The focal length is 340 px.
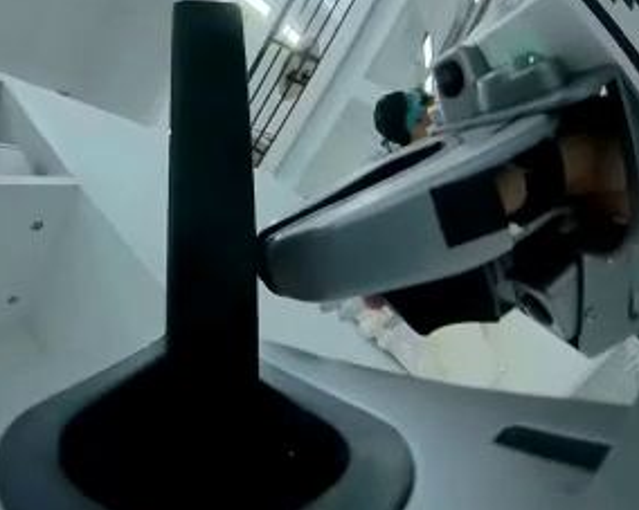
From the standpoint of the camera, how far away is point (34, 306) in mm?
357

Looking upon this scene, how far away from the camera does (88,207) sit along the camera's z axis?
0.295 meters

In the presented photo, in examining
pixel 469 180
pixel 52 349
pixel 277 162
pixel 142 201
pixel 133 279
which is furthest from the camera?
pixel 277 162

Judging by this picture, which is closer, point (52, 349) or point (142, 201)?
point (52, 349)

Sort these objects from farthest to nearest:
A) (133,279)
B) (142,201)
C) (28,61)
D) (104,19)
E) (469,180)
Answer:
(104,19)
(28,61)
(142,201)
(133,279)
(469,180)

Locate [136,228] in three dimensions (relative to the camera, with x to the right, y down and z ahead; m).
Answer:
(-0.433, -0.052, 0.738)

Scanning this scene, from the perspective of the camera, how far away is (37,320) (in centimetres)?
36.4

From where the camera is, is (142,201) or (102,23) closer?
(142,201)

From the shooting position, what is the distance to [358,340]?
1031 millimetres

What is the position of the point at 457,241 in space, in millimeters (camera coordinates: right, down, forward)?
(41, -3, 106)

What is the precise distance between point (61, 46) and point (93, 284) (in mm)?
3918

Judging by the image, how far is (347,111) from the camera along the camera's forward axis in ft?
13.042

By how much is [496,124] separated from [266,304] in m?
0.781

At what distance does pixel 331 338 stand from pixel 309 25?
4.395 meters

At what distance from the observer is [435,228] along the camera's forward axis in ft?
0.342

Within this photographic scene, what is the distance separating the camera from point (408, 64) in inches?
175.83

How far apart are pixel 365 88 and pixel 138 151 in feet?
11.035

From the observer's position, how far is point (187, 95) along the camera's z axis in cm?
8.2

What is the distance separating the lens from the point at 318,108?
3985mm

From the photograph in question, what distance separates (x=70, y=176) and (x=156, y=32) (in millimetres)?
4374

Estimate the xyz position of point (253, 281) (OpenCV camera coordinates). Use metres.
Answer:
(-0.017, 0.007, 0.090)

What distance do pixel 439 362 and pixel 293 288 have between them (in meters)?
1.050
